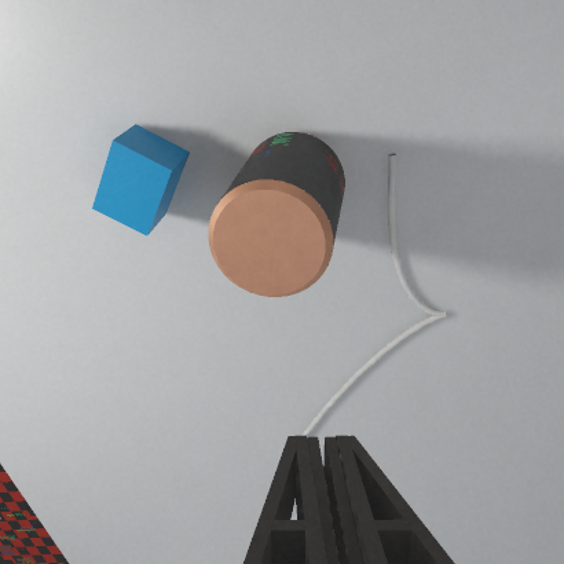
(1) How far left/right must the TCP travel to sit in line with the block at (139, 179)?
Options: left 9.5 cm | right 9.5 cm
Solution: left 9.5 cm
(2) How far do I shift left or right to line up with the point at (47, 24)?
Options: right 15.9 cm | left 15.9 cm
Solution: left 15.9 cm
(3) How far is the point at (47, 24) in front of your fingers, counting only the gripper's forward direction?
Options: 36.0 cm | 22.1 cm
Solution: 36.0 cm
(4) Sideways distance, fingertips to the point at (330, 362)?
Options: right 5.0 cm | left 5.0 cm
Solution: right 5.0 cm
(5) fingers -> the can at (279, 216): lateral, vertical, depth?
Solution: left 0.0 cm, then up 0.0 cm, then forward 23.9 cm
(6) In the picture from the camera on the wrist, what's the up/down difference between the block at (139, 179) and the gripper's direction line?
Solution: up 1.0 cm
(7) In the image, to point at the point at (300, 149), up or down for the end effector?
Options: up | down
Solution: up
(8) How far is it, along the gripper's heading, from the fingertips to the block at (139, 179)?
Options: 15.8 cm | 7.7 cm | 66.5 cm | 32.4 cm
Solution: 32.4 cm
